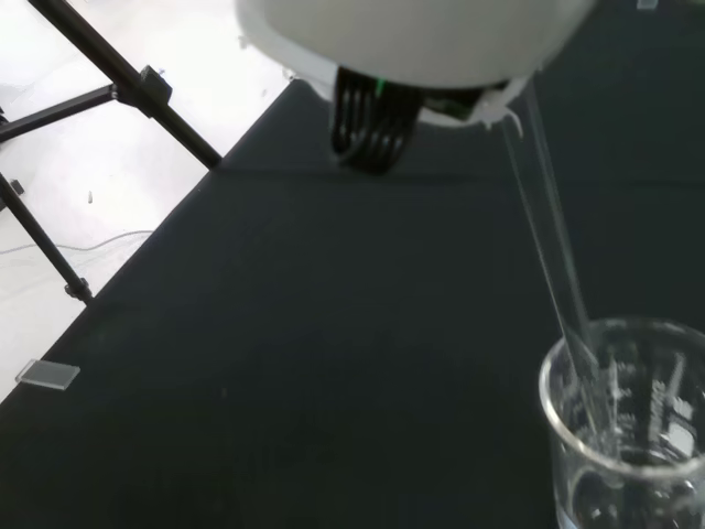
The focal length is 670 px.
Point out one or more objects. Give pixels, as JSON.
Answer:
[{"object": "glass rod", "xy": [548, 236]}, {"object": "beaker", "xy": [628, 423]}]

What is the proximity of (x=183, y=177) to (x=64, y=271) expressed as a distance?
3.575 feet

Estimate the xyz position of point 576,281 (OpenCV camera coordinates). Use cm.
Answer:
(13.4, 1.0, 41.1)

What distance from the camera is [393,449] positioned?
1.158ft

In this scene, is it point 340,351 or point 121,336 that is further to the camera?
point 121,336

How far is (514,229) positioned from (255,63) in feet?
7.73

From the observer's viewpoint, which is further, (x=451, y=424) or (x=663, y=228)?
(x=663, y=228)

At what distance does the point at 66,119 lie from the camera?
2.62 m

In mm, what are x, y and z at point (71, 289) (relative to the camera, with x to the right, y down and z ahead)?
(-448, 37, 1069)

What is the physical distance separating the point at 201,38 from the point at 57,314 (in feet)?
5.36

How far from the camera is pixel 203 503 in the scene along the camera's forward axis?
1.166 ft

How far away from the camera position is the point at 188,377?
0.43 m

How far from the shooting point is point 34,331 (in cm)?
177.1

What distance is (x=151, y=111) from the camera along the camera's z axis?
23.75 inches

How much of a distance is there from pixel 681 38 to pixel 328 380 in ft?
1.51

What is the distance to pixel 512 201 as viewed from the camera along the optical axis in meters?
0.49

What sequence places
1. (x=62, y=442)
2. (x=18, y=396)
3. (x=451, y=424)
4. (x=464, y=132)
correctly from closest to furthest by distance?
(x=451, y=424)
(x=62, y=442)
(x=18, y=396)
(x=464, y=132)

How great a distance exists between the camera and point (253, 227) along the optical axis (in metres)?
0.54
